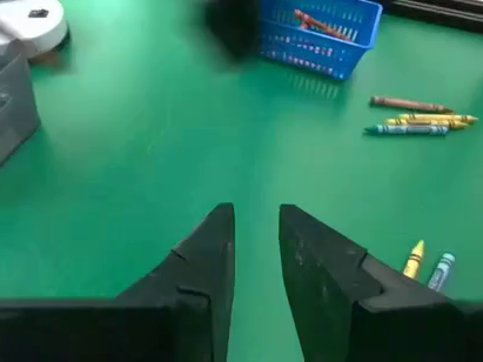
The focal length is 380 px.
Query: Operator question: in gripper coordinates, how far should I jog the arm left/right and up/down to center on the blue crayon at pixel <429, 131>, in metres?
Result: right by 0.21 metres and down by 0.06 metres
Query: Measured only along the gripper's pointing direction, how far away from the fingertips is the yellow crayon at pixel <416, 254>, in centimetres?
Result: 16 centimetres
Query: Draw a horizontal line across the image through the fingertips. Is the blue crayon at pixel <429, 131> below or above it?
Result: above
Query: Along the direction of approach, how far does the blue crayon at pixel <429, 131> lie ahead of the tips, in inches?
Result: 11 inches
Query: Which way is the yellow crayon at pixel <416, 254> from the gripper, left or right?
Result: right
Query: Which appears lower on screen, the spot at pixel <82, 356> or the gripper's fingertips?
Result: the spot at pixel <82, 356>
